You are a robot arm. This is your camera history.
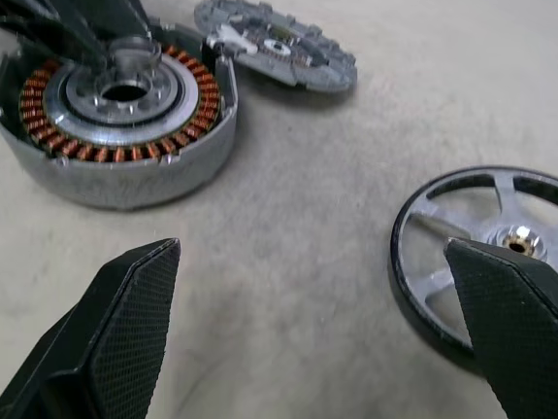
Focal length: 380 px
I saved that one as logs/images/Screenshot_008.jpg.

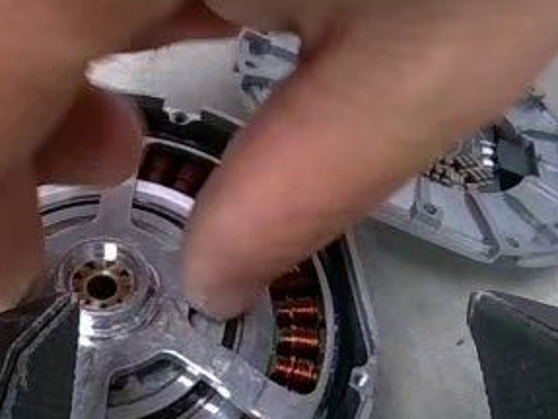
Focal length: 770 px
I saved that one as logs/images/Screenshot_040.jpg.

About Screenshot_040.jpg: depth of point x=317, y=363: 0.122 m.
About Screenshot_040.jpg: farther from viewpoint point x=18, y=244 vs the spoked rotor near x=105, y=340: The spoked rotor near x=105, y=340.
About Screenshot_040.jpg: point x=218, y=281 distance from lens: 0.105 m.
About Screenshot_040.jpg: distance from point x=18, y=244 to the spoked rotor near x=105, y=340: 0.029 m.
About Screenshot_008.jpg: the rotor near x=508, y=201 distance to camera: 0.141 m.
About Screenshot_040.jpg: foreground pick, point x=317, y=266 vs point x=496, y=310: Point x=496, y=310.
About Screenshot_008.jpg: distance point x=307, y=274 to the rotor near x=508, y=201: 0.079 m.
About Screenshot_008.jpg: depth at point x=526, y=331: 0.069 m.
